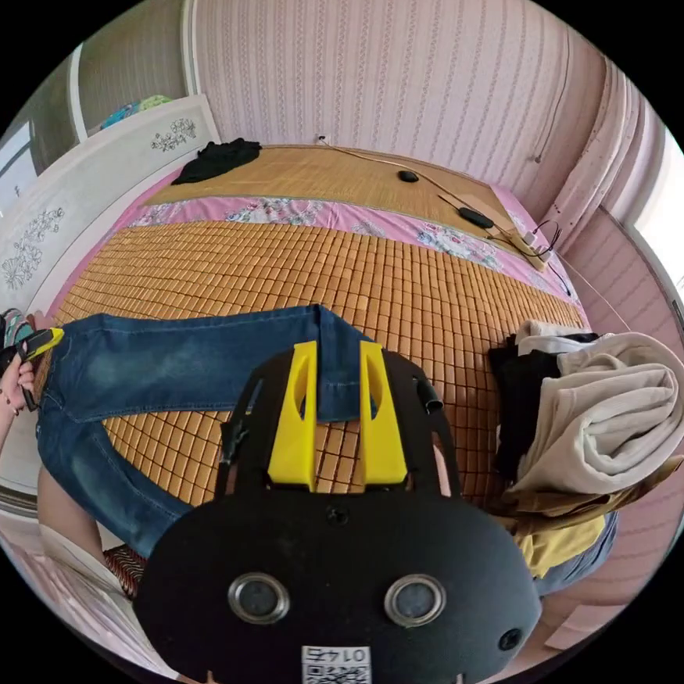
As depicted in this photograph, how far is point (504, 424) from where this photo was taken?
12.17 inches

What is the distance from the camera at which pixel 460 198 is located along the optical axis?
0.860 metres

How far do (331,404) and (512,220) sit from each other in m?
1.275

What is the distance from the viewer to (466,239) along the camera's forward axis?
664 millimetres

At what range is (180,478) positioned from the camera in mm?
279

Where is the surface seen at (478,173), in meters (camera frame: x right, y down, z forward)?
(0.971, -1.193, 1.098)

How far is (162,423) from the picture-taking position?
1.049 ft

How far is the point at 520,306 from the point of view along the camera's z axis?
0.519 meters

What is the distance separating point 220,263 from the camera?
1.739 feet

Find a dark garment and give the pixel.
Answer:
[216,160]

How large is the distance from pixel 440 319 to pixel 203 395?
0.523m

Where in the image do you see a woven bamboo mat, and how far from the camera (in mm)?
[291, 266], 532 mm

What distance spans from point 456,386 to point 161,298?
0.748 meters

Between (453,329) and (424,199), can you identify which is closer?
(453,329)

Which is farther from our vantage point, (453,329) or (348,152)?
(348,152)

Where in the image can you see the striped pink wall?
(384,62)

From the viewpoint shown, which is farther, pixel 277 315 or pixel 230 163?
pixel 230 163

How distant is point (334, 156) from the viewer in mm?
1023

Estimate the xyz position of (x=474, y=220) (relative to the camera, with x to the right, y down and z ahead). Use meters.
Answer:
(0.549, -0.499, 0.730)

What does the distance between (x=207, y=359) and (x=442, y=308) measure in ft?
1.753
